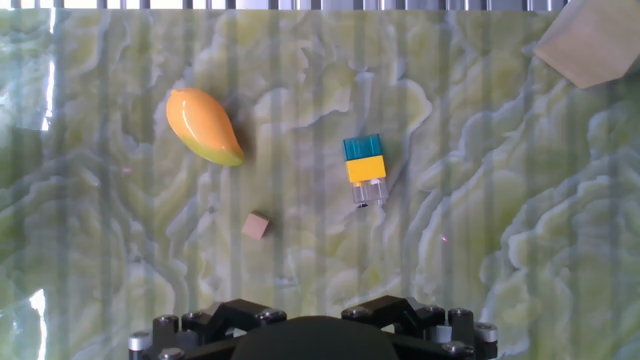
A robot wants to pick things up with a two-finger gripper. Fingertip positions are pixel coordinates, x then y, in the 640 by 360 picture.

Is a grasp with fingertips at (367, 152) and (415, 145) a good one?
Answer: No

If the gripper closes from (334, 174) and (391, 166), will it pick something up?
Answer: Yes

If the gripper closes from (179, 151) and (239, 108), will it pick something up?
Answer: Yes

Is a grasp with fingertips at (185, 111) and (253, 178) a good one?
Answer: No

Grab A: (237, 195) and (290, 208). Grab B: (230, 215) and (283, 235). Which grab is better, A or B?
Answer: B

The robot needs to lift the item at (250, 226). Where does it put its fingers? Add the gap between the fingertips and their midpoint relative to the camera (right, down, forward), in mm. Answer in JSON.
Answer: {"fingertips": [[237, 216], [277, 233]], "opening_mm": 40, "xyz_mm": [-61, 45, 418]}

